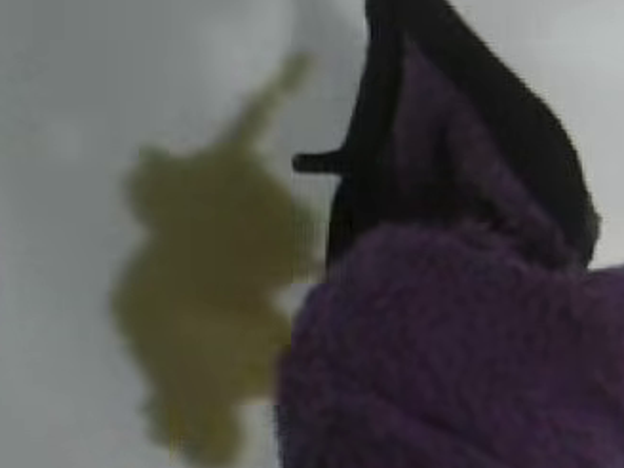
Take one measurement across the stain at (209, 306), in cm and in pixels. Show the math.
Physical size ≈ 7.5 cm
Opposite edges: (188, 459), (235, 118)
Size in pixels = √((235 − 188)² + (459 − 118)²) = 344 px
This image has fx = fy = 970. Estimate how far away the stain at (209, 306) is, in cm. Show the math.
Depth = focal length × physical size / size in pixels = 970 × 7.5 / 344 = 21.1 cm
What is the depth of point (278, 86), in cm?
20.3
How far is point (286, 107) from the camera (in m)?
0.203
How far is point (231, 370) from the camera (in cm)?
21.2
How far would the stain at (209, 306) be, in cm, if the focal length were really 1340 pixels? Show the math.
Depth = focal length × physical size / size in pixels = 1340 × 7.5 / 344 = 29.2 cm
